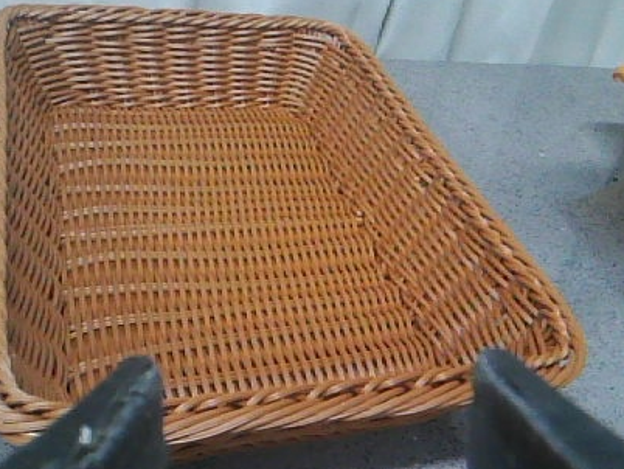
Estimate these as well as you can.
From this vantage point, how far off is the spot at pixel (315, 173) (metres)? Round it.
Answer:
0.49m
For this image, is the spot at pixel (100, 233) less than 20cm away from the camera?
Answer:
no
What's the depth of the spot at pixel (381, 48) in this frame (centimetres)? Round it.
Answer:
68cm
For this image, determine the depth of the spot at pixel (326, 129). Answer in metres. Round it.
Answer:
0.52m
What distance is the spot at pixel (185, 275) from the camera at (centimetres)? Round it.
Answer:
39cm
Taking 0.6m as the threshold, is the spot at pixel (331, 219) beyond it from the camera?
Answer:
no
